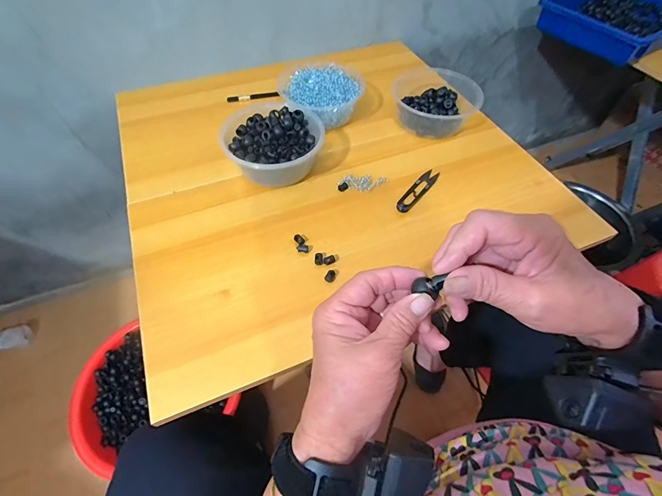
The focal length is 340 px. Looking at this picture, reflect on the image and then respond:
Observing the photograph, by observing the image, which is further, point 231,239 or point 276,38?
point 276,38

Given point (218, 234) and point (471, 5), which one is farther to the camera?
point (471, 5)

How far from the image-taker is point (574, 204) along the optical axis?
0.47 m

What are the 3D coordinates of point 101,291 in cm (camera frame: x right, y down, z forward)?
(-62.9, 11.9, 94.1)

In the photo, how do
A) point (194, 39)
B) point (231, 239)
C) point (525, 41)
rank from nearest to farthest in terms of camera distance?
point (231, 239) → point (194, 39) → point (525, 41)

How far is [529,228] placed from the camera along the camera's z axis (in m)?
0.20

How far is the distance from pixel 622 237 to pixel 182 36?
3.641ft

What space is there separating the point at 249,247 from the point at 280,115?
207mm

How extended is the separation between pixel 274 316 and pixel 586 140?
1280 mm

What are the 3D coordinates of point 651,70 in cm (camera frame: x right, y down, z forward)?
(60.8, -33.6, 65.0)

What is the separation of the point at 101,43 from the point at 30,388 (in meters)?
0.74

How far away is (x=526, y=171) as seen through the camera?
1.652ft

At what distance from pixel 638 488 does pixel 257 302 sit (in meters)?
0.33

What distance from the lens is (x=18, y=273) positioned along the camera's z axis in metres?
0.83

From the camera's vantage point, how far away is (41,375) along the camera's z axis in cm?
78.8

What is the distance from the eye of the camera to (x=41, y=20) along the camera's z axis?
49.4 centimetres

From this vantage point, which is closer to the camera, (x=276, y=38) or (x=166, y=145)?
(x=166, y=145)

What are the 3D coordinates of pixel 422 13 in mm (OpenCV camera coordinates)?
(186, -475, 695)

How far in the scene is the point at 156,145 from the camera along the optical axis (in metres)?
0.52

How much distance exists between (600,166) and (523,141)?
242 mm

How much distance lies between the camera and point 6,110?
0.55 metres

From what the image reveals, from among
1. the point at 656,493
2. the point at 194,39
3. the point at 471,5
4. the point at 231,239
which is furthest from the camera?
the point at 471,5

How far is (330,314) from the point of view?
220 millimetres
